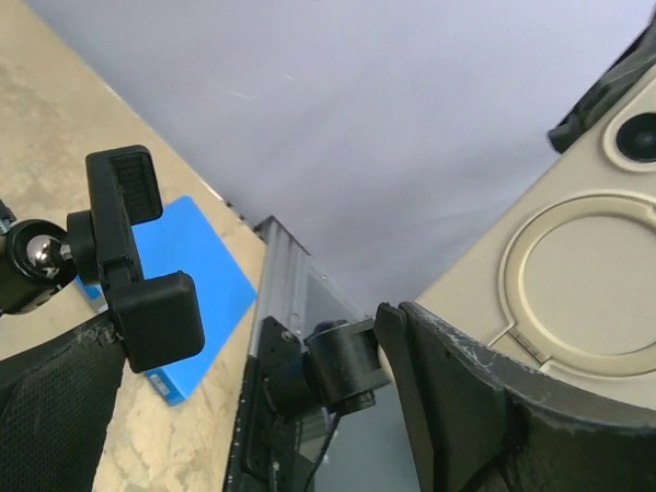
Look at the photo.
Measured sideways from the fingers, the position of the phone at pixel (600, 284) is 10.3 cm right.
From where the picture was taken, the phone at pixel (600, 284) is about 14.5 cm away.
